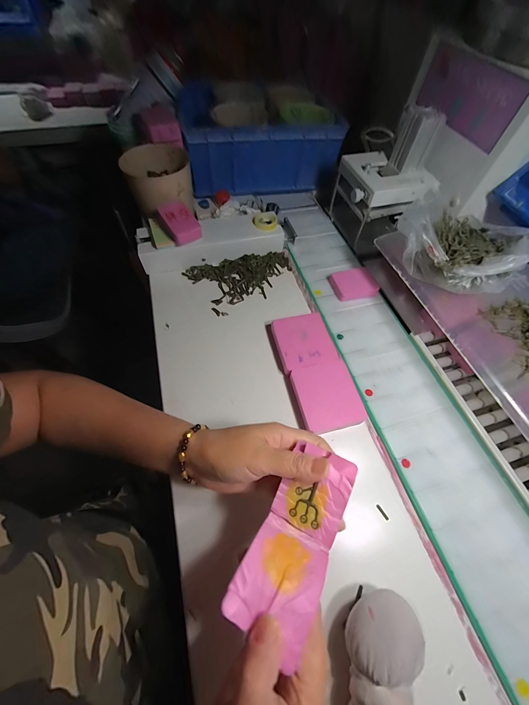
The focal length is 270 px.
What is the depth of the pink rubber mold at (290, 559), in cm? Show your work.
Endpoints: (354, 464), (279, 671)
True span ≈ 16.7 cm
Span in the image = sqrt((354 - 279)^2 + (671 - 464)^2) = 220 px
Distance from the camera = focal length * true span / span in the image = 270 * 16.7 / 220 = 20.5 cm
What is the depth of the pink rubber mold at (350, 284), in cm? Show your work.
Endpoints: (332, 289), (375, 280)
True span ≈ 7.5 cm
Span in the image = sqrt((375 - 332)^2 + (289 - 280)^2) = 44 px
Distance from the camera = focal length * true span / span in the image = 270 * 7.5 / 44 = 46.0 cm
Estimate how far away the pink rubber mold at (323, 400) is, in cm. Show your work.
Endpoints: (317, 363), (340, 429)
True span ≈ 9.4 cm
Span in the image = sqrt((340 - 317)^2 + (429 - 363)^2) = 70 px
Distance from the camera = focal length * true span / span in the image = 270 * 9.4 / 70 = 36.3 cm
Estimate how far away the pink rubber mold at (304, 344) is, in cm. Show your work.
Endpoints: (276, 350), (328, 332)
True span ≈ 8.2 cm
Span in the image = sqrt((328 - 276)^2 + (350 - 332)^2) = 55 px
Distance from the camera = focal length * true span / span in the image = 270 * 8.2 / 55 = 40.3 cm
